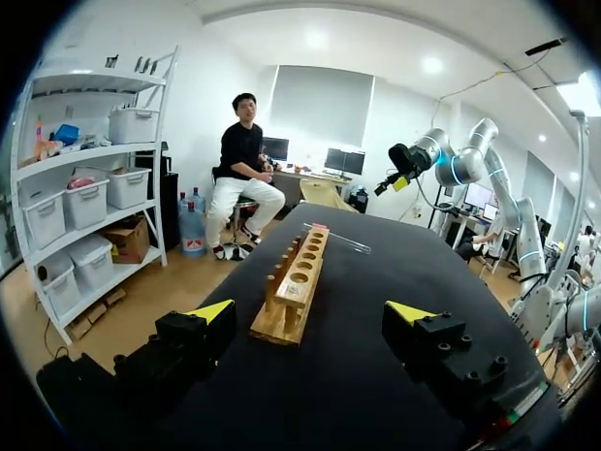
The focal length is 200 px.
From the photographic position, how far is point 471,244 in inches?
68.48

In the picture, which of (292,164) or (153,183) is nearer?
(153,183)

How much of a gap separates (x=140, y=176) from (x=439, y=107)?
362.4cm

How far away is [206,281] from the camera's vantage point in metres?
1.42

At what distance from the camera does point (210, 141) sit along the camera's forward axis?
2244mm

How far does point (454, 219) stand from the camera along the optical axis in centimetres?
226.5

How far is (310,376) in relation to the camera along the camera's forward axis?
19.1cm

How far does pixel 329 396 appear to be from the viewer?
16.6 centimetres

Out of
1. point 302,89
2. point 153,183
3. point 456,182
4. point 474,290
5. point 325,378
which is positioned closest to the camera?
point 325,378

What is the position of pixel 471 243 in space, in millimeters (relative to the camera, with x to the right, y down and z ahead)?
(1980, 205, 1751)

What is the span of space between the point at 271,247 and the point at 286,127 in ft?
8.96

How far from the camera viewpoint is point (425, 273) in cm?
47.4

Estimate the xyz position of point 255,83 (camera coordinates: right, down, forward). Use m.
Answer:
(-0.718, -2.184, 2.553)

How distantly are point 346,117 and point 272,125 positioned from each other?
1094mm

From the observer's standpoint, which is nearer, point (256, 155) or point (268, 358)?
point (268, 358)

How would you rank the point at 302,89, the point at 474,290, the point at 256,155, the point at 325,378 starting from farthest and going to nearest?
1. the point at 302,89
2. the point at 256,155
3. the point at 474,290
4. the point at 325,378

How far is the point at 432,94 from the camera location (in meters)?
2.08

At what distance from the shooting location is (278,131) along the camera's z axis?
9.254 feet

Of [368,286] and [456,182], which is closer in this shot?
[368,286]

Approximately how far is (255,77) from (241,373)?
134.37 inches

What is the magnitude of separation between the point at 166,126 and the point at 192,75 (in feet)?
2.12

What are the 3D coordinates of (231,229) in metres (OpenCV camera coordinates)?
(-0.853, 0.045, 2.415)

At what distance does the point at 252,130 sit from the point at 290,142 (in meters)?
1.31
